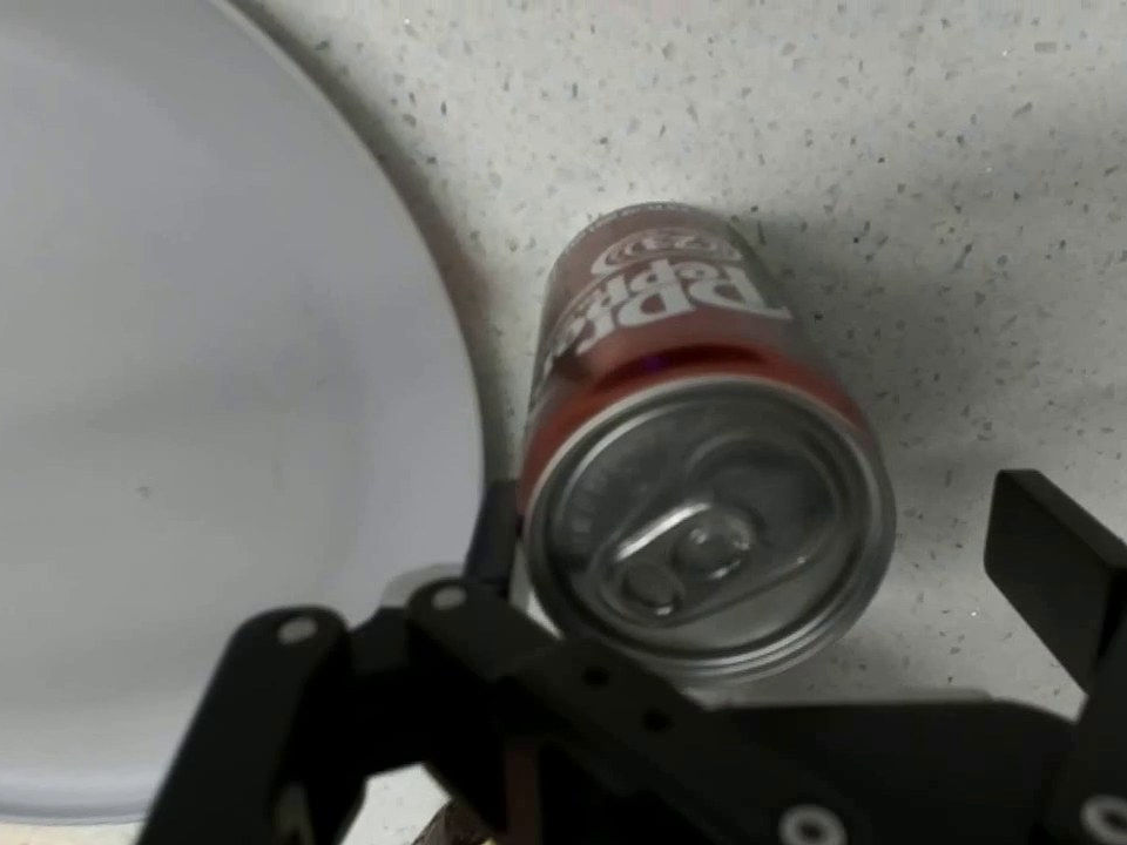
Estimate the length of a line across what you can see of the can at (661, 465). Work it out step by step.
Real size ≈ 5.2 cm
Edges: (525, 557), (821, 358)
Size in the image = √((821 - 525)² + (557 - 358)²) = 357 px
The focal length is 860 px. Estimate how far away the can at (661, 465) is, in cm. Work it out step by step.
Distance = focal length · real size / size in the image = 860 · 5.2 / 357 = 12.5 cm
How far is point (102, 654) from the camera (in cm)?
25.6
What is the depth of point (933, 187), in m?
0.21
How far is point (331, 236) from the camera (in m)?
0.20
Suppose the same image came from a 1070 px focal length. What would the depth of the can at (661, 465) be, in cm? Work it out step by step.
Distance = focal length · real size / size in the image = 1070 · 5.2 / 357 = 15.6 cm
